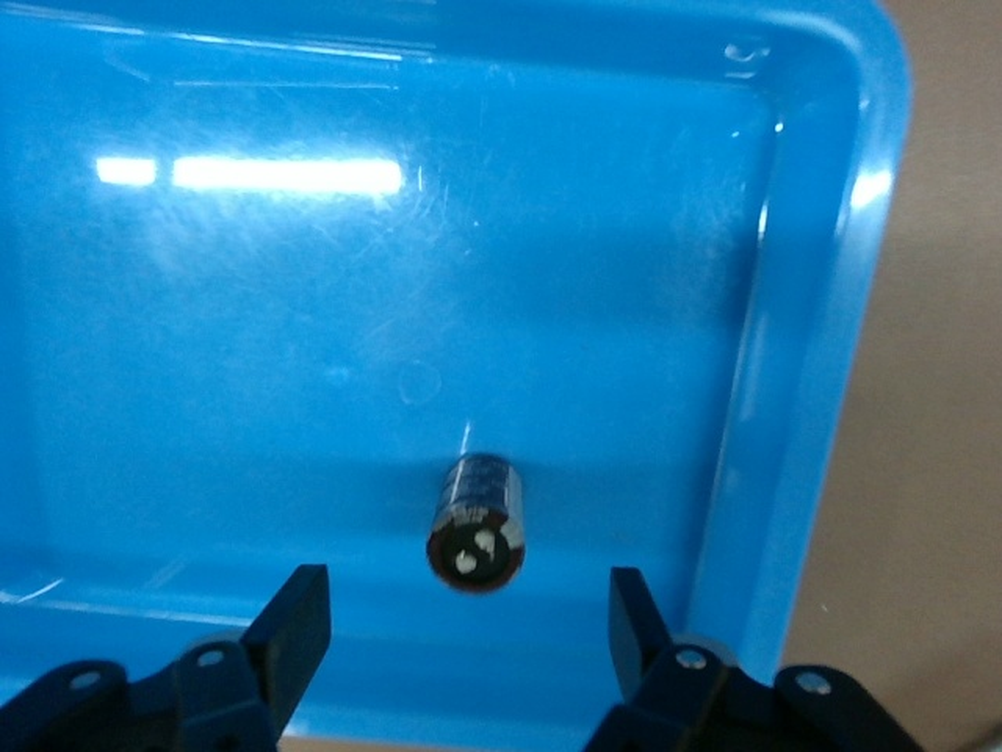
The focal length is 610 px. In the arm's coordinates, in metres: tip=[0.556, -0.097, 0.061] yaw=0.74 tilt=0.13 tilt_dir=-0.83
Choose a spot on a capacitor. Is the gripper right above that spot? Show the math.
Capacitor: pixel (478, 542)
Spot straight below the gripper: (472, 570)
Error right in the picture ≈ 0.002 m
Error up in the picture ≈ 0.009 m
Picture right, in the arm's axes = (cos(yaw), sin(yaw)) = (cos(0.74), sin(0.74)) = (0.738, 0.674)
Picture up, in the arm's axes = (-sin(yaw), cos(yaw)) = (-0.674, 0.738)
Move = error right * picture right + error up * picture up = 0.002 * (0.738, 0.674) + 0.009 * (-0.674, 0.738) = (-0.005, 0.008) m
Target = tip + move = (0.556, -0.097) + (-0.005, 0.008) = (0.551, -0.089) m
Distance to move = sqrt((-0.005)^2 + 0.008^2) = 0.009 m
Lined up (within 0.02 m)? 0.009 < 0.02, so yes
